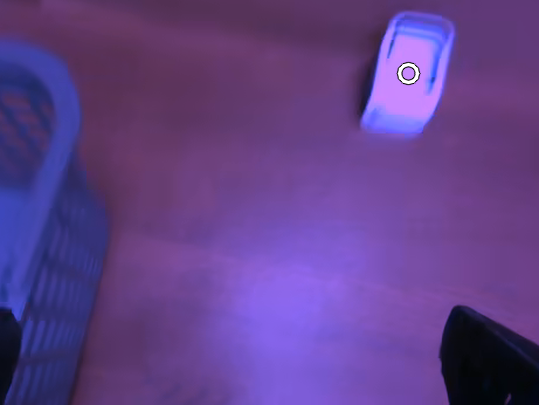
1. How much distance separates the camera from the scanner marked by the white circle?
~52.0 centimetres
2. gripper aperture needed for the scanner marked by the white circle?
~9.6 centimetres
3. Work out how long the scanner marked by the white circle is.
~16.7 centimetres
